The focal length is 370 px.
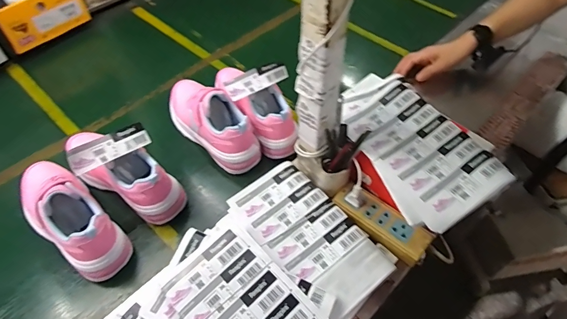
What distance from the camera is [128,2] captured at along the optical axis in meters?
1.060

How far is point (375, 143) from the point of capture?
1.884 ft

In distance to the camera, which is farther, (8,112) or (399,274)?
(8,112)

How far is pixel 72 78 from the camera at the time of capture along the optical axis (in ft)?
3.174

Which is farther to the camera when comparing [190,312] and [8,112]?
[8,112]

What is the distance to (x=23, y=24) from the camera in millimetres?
860

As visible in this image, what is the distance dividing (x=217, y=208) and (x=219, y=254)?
0.460 feet

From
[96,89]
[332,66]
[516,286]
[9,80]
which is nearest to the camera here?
[332,66]

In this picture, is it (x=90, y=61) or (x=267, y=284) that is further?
(x=90, y=61)

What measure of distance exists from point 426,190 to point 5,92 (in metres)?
0.958

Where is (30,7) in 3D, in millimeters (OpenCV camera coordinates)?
(-590, -353, 855)

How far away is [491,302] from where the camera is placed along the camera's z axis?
47.84 inches

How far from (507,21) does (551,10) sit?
3.58 inches

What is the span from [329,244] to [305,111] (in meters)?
0.202

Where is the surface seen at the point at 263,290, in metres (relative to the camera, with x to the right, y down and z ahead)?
(-0.026, 0.177, 0.494)

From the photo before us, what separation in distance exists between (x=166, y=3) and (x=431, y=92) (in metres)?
0.796

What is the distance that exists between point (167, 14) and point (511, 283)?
142.5cm

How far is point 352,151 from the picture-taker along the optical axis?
564 mm

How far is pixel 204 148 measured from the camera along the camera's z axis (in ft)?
2.368

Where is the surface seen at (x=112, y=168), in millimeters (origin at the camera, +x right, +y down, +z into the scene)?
(-277, 14, 596)

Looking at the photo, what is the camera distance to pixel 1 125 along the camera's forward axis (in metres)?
0.876

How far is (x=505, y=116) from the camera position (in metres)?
0.747

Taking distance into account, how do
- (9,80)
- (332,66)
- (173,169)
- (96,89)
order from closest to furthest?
(332,66) < (173,169) < (9,80) < (96,89)
